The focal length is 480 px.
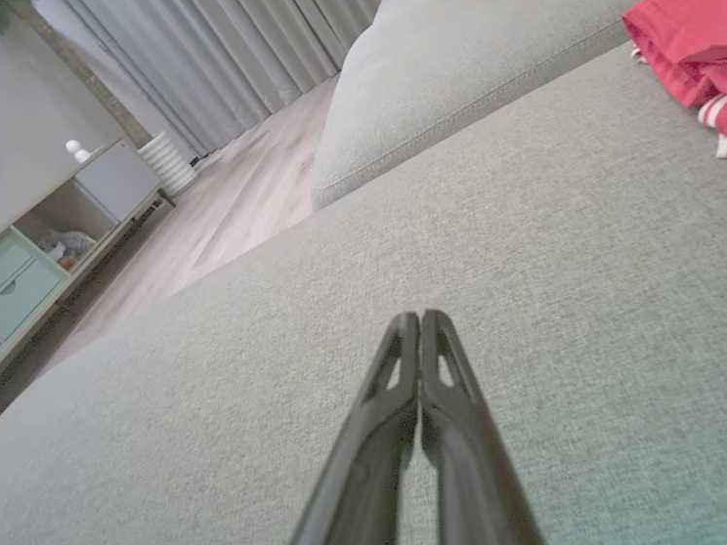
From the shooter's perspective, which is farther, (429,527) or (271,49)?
(271,49)

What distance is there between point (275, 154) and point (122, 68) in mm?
1923

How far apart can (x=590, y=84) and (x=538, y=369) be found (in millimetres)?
241

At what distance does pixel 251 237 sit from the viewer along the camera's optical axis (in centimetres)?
180.3

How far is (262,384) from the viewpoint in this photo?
0.259 meters

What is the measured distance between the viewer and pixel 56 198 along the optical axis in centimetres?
264.2

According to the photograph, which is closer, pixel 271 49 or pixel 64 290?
pixel 64 290

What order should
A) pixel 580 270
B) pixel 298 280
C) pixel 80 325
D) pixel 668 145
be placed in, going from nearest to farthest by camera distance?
pixel 580 270
pixel 668 145
pixel 298 280
pixel 80 325

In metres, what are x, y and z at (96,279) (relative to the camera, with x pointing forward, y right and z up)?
(2.772, -1.452, -0.043)

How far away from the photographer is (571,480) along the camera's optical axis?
0.135 m

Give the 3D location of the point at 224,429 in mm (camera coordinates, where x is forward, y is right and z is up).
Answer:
(251, -70, -80)

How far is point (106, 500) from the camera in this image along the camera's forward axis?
27.1 centimetres

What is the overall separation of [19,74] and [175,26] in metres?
1.088

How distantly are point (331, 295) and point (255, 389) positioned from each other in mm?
67

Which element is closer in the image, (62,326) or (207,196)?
(62,326)

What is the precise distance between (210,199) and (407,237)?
2.603 metres

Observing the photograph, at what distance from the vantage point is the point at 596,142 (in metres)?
0.247

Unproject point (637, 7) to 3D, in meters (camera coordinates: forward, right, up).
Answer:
(0.258, 0.154, 0.151)

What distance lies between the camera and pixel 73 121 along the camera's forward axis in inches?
123.21

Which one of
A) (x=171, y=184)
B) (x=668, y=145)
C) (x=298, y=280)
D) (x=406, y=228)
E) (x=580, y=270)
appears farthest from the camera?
(x=171, y=184)

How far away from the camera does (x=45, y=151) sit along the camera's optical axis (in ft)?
9.425

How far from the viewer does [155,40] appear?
11.972 ft

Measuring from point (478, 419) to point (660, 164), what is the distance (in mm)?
191
